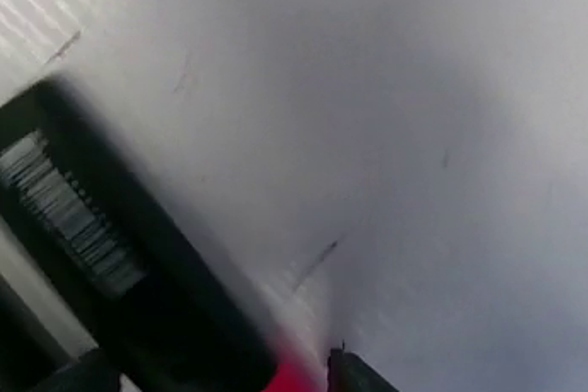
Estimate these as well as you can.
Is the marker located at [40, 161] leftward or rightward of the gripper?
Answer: Left
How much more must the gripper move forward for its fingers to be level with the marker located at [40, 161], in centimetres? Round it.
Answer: 1 centimetre
